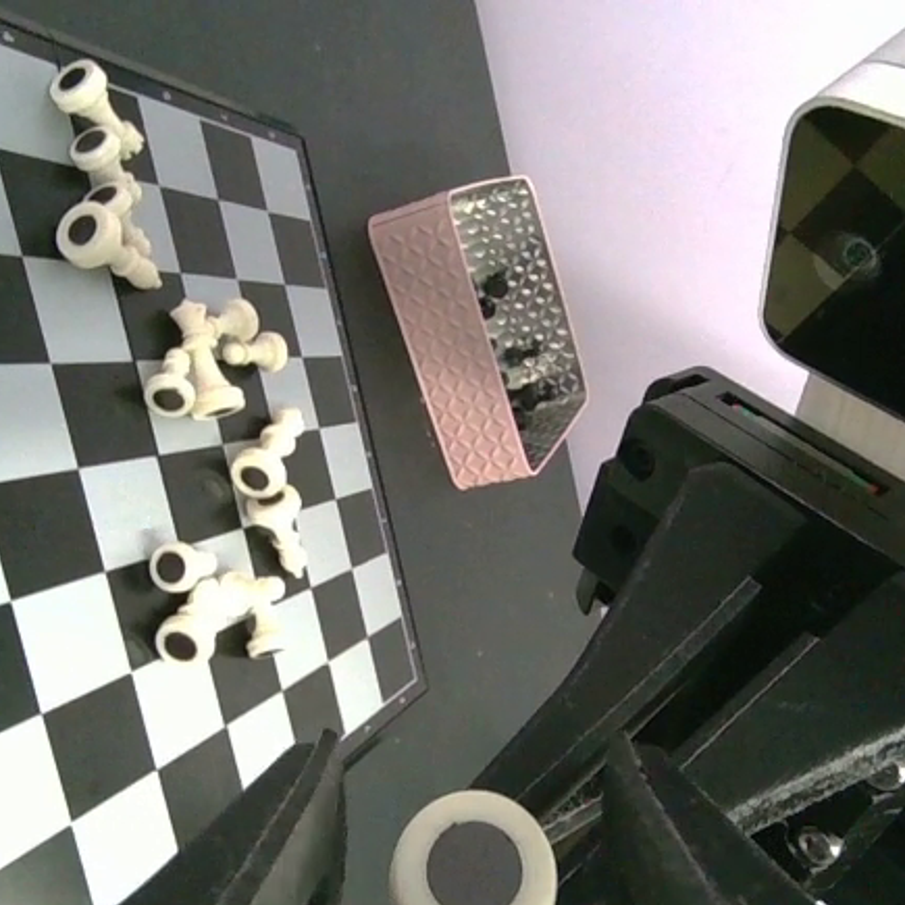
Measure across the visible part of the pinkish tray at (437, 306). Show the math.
Real size ≈ 16.5 cm
Edge pixels: (445, 192), (530, 475)
Size in pixels = √((530 − 445)² + (475 − 192)²) = 295 px
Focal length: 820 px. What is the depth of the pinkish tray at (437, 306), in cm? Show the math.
Depth = focal length × real size ÷ size in pixels = 820 × 16.5 ÷ 295 = 45.9 cm
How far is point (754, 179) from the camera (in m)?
0.676
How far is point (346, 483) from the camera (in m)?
0.366
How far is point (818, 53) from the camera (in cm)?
64.4
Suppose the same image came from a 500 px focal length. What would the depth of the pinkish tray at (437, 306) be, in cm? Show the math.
Depth = focal length × real size ÷ size in pixels = 500 × 16.5 ÷ 295 = 28.0 cm
